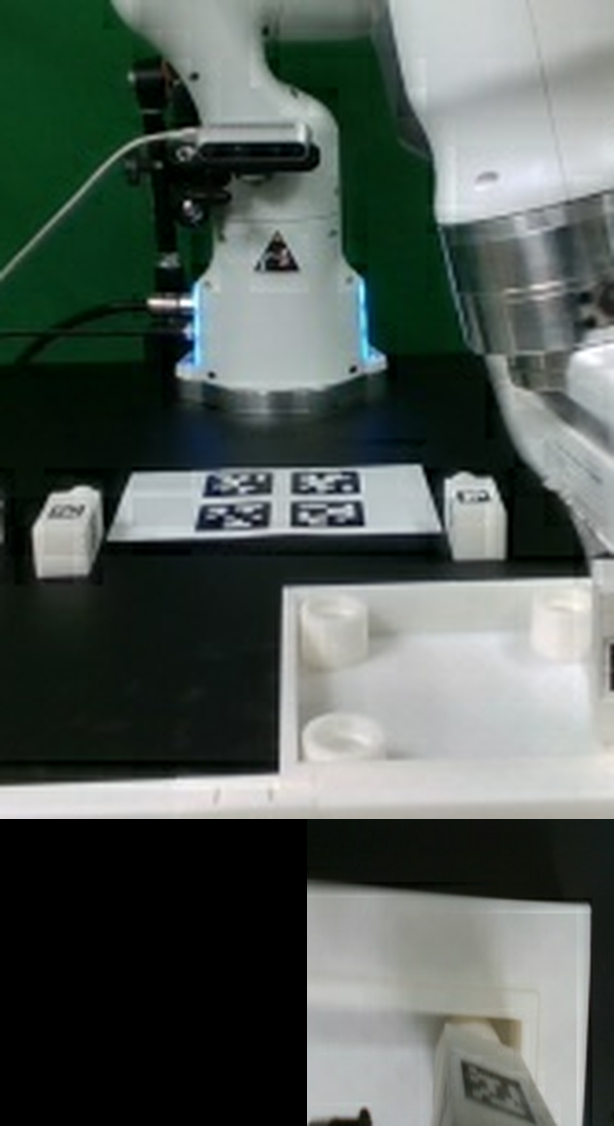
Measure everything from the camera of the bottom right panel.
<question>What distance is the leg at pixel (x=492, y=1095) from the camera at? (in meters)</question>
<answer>Approx. 0.087 meters.</answer>
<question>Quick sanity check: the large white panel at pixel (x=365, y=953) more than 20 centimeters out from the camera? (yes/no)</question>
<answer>No.</answer>
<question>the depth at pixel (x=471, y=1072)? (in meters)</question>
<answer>Approx. 0.096 meters.</answer>
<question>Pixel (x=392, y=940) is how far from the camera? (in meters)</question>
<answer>Approx. 0.118 meters.</answer>
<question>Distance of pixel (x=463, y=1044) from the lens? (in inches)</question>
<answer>Approx. 4.5 inches.</answer>
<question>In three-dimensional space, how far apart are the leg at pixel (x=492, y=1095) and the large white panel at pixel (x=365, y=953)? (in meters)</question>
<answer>Approx. 0.060 meters.</answer>
